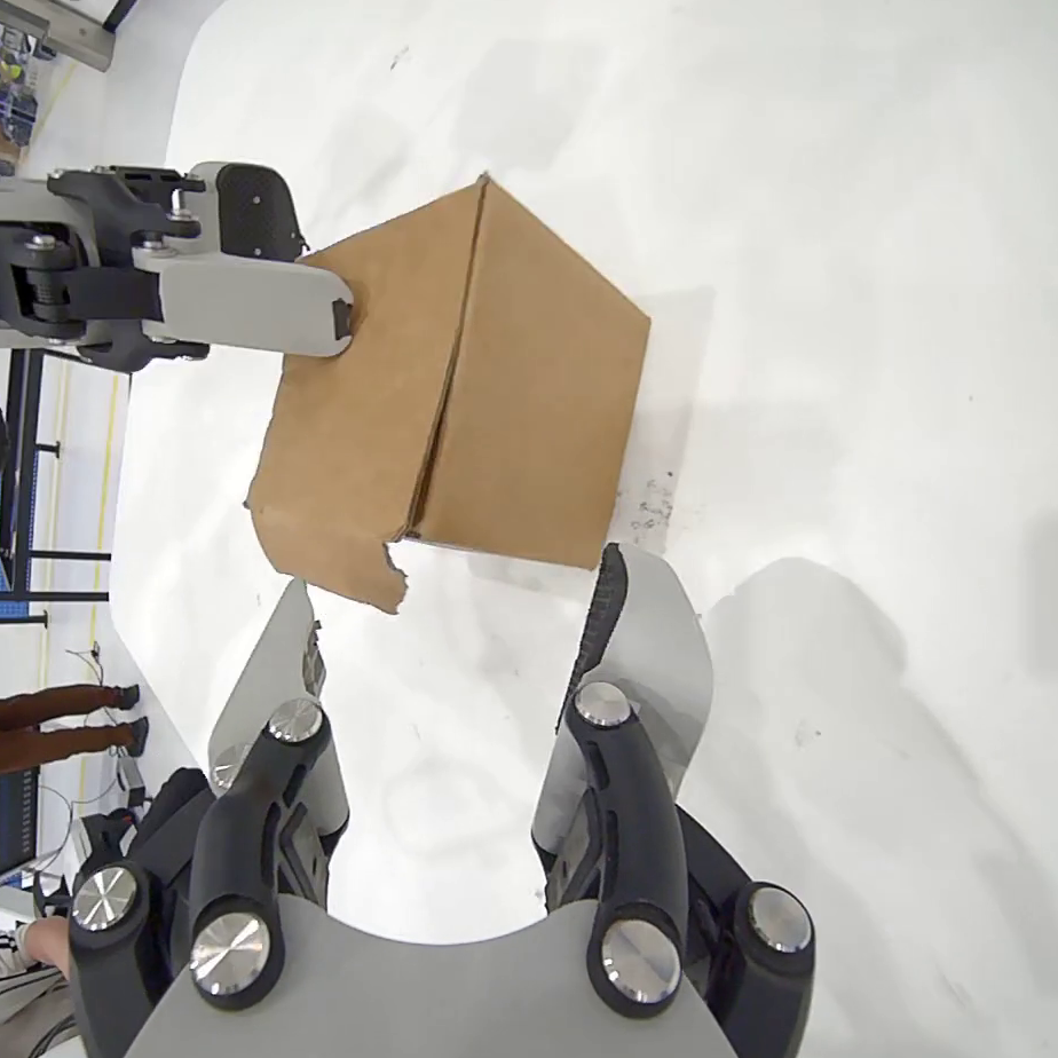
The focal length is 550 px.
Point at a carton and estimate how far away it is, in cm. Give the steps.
Pixel: (494, 380)
Opposite edges: (421, 541), (508, 193)
Size in pixels = √((508 - 421)² + (541 - 193)²) = 359 px
True size ≈ 8.2 cm
Depth = focal length × true size / size in pixels = 550 × 8.2 / 359 = 12.6 cm
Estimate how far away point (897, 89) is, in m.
0.119
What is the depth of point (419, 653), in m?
0.245
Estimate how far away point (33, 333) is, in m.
0.137
